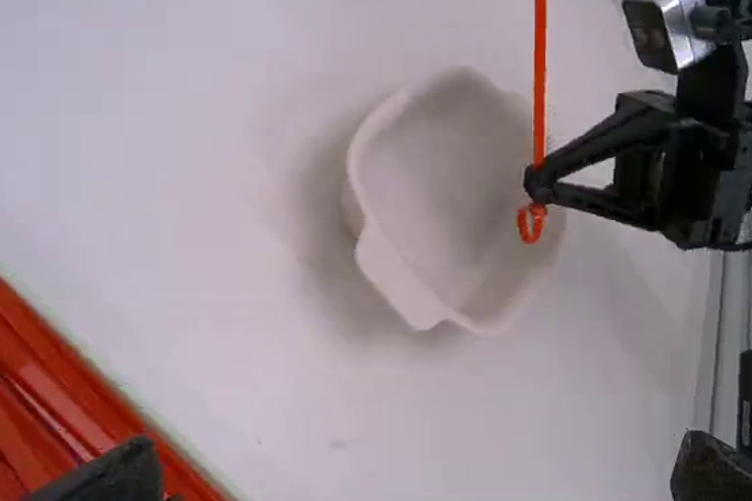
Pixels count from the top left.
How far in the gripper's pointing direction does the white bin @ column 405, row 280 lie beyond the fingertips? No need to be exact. Looks like 17 cm.
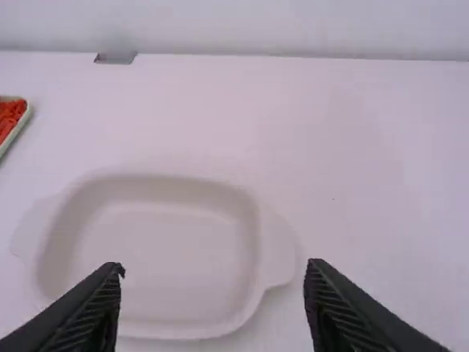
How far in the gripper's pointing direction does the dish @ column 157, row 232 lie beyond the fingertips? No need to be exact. Looks like 18 cm.
